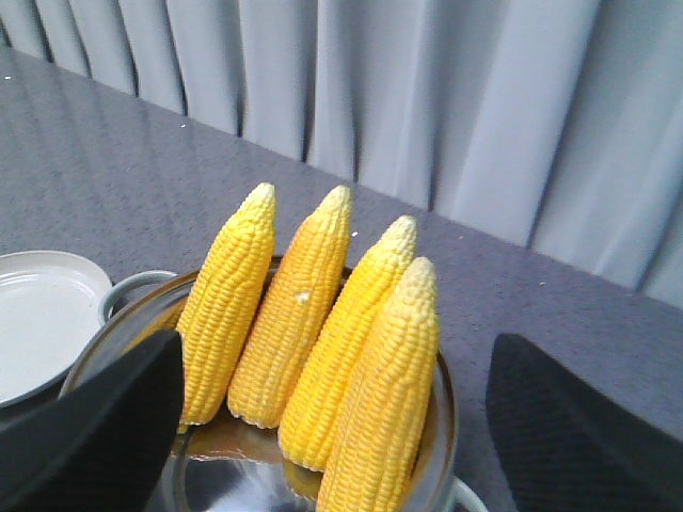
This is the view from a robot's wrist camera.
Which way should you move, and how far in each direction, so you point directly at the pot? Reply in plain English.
Jog 8 centimetres to the left and 21 centimetres down.

